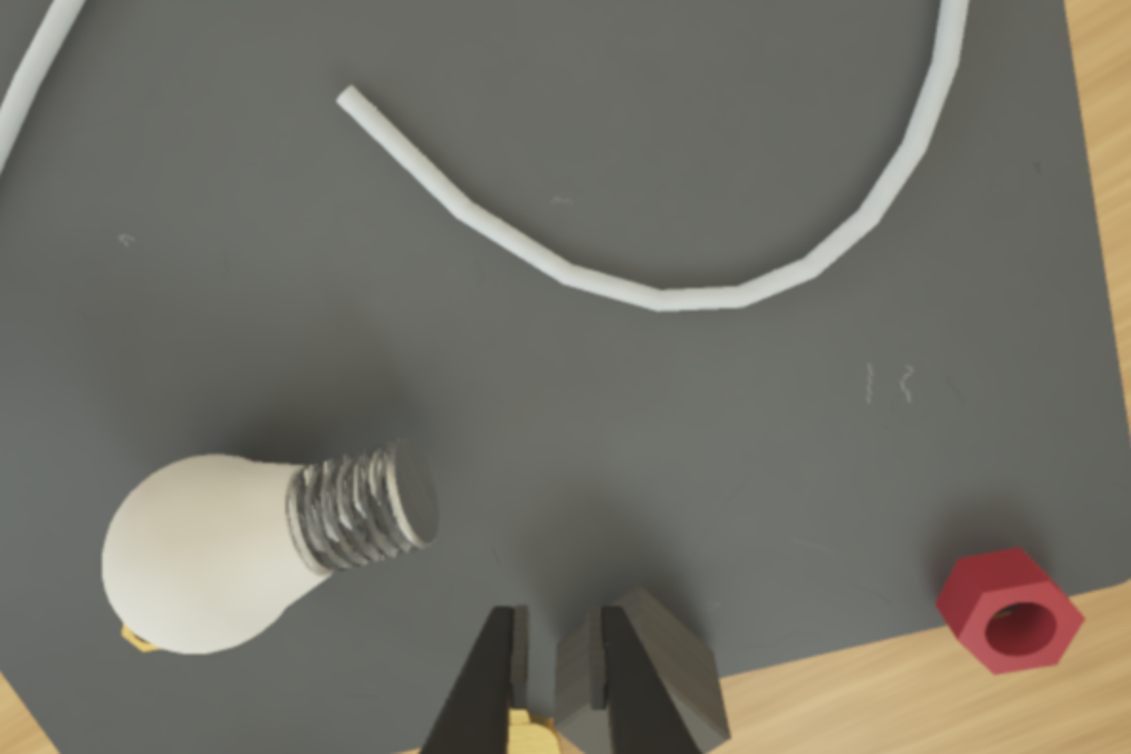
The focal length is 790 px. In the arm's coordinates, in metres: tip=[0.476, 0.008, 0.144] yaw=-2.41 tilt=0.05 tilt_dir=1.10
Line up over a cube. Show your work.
Cube: at (673, 663)
Going straight down, the gripper lands at: (566, 425)
Error right in the image: about 0.027 m
Error up in the image: about -0.054 m
Image right, in the arm's axes = (cos(yaw), sin(yaw)) = (cos(-2.41), sin(-2.41)) = (-0.744, -0.668)
Image up, in the arm's axes = (-sin(yaw), cos(yaw)) = (0.668, -0.744)
Move = error right * image right + error up * image up = 0.027 * (-0.744, -0.668) + (-0.054) * (0.668, -0.744) = (-0.056, 0.022) m
New position = tip + move = (0.476, 0.008) + (-0.056, 0.022) = (0.420, 0.030) m
Distance to move = sqrt((-0.056)^2 + 0.022^2) = 0.060 m
Lined up to begin with (within 0.02 m)? 0.060 >= 0.02, so no
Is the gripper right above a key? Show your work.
Key: at (533, 747)
Going straight down, the gripper lands at: (566, 425)
Error right in the image: about -0.010 m
Error up in the image: about -0.103 m
Image right, in the arm's axes = (cos(yaw), sin(yaw)) = (cos(-2.41), sin(-2.41)) = (-0.744, -0.668)
Image up, in the arm's axes = (-sin(yaw), cos(yaw)) = (0.668, -0.744)
Move = error right * image right + error up * image up = -0.010 * (-0.744, -0.668) + (-0.103) * (0.668, -0.744) = (-0.061, 0.083) m
New position = tip + move = (0.476, 0.008) + (-0.061, 0.083) = (0.415, 0.091) m
Distance to move = sqrt((-0.061)^2 + 0.083^2) = 0.103 m
Lined up (within 0.02 m)? 0.103 >= 0.02, so no
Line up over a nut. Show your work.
Nut: at (1012, 631)
Going straight down, the gripper lands at: (566, 425)
Error right in the image: about 0.113 m
Error up in the image: about -0.055 m
Image right, in the arm's axes = (cos(yaw), sin(yaw)) = (cos(-2.41), sin(-2.41)) = (-0.744, -0.668)
Image up, in the arm's axes = (-sin(yaw), cos(yaw)) = (0.668, -0.744)
Move = error right * image right + error up * image up = 0.113 * (-0.744, -0.668) + (-0.055) * (0.668, -0.744) = (-0.121, -0.035) m
New position = tip + move = (0.476, 0.008) + (-0.121, -0.035) = (0.355, -0.027) m
Distance to move = sqrt((-0.121)^2 + (-0.035)^2) = 0.126 m
Lined up to begin with (within 0.02 m)? 0.126 >= 0.02, so no
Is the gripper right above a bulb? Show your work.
Bulb: at (257, 538)
Going straight down, the gripper lands at: (566, 425)
Error right in the image: about -0.065 m
Error up in the image: about -0.008 m
Image right, in the arm's axes = (cos(yaw), sin(yaw)) = (cos(-2.41), sin(-2.41)) = (-0.744, -0.668)
Image up, in the arm's axes = (-sin(yaw), cos(yaw)) = (0.668, -0.744)
Move = error right * image right + error up * image up = -0.065 * (-0.744, -0.668) + (-0.008) * (0.668, -0.744) = (0.043, 0.049) m
New position = tip + move = (0.476, 0.008) + (0.043, 0.049) = (0.519, 0.057) m
Distance to move = sqrt(0.043^2 + 0.049^2) = 0.065 m
Lined up (within 0.02 m)? 0.065 >= 0.02, so no
